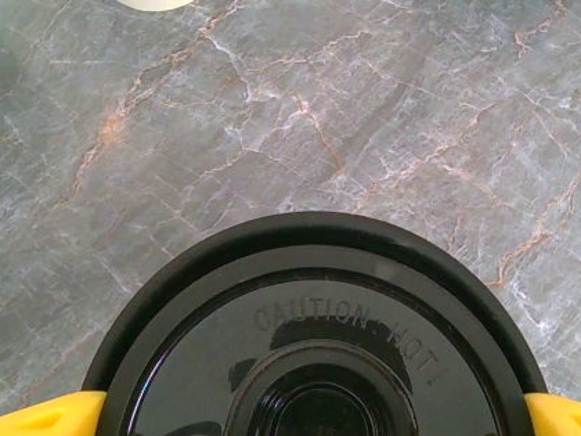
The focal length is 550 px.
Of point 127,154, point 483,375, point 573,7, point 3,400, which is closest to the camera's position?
point 483,375

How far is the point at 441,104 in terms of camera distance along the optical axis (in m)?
0.245

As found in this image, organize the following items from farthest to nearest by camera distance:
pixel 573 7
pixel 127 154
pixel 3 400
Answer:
pixel 573 7 → pixel 127 154 → pixel 3 400

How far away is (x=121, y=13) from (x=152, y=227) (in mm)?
107

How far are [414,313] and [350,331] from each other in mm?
11

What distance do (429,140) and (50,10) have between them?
0.612 feet

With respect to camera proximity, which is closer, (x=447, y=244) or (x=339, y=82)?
(x=447, y=244)

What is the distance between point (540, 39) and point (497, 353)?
0.716ft

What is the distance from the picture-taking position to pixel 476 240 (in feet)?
0.744

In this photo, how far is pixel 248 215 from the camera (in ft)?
0.752

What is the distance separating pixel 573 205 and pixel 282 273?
18.8 cm

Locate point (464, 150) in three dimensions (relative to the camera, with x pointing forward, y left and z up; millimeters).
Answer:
(238, -77, 30)

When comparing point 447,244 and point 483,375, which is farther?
point 447,244

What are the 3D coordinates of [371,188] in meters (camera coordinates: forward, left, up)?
(0.233, -0.035, 0.012)

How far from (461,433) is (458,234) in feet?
0.505

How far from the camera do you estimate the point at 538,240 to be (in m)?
0.227

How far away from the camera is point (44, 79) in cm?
24.8

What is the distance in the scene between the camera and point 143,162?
236 mm

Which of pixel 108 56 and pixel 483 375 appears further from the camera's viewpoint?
pixel 108 56

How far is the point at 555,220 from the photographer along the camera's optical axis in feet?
0.752

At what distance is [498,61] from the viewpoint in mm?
252

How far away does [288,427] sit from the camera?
84 mm

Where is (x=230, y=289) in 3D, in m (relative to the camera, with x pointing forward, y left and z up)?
(0.090, 0.010, -0.012)
